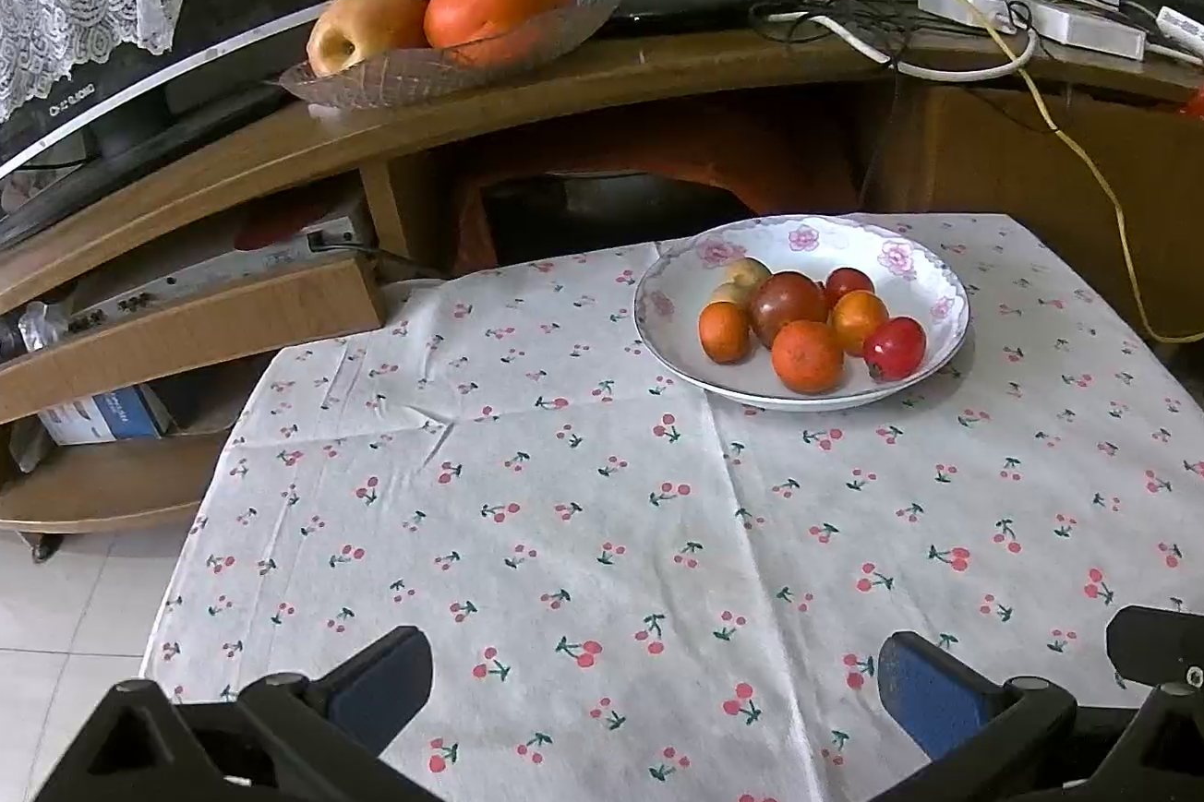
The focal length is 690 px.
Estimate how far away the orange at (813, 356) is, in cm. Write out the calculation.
True size ≈ 3.5 cm
Edge pixels: (771, 356), (843, 356)
Apparent size = 843 - 771 = 72 px
Distance from the camera = focal length · true size / apparent size = 690 · 3.5 / 72 = 33.5 cm
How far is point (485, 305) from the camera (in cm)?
44.4
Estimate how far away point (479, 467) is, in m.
0.34
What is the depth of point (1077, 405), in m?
0.32
